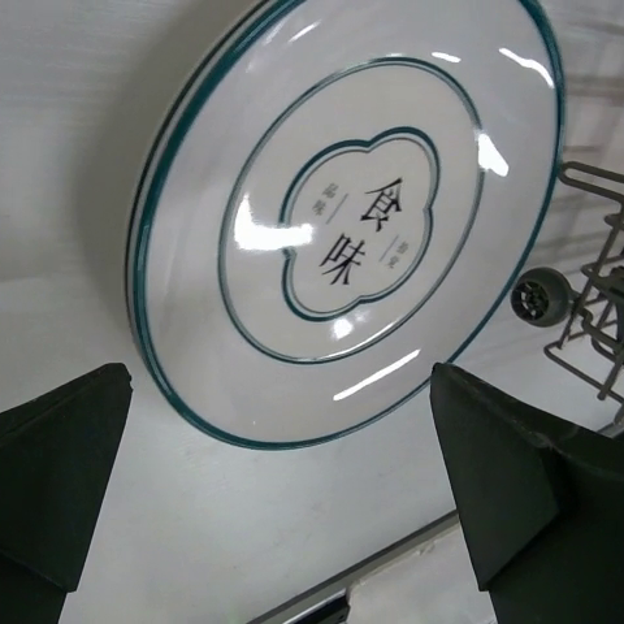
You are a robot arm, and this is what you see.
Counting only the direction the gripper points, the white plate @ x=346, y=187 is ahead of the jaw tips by 8.2 cm.
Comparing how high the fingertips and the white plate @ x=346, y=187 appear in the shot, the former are lower.
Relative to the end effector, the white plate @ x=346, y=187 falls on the right.
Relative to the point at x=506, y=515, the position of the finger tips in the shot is higher.
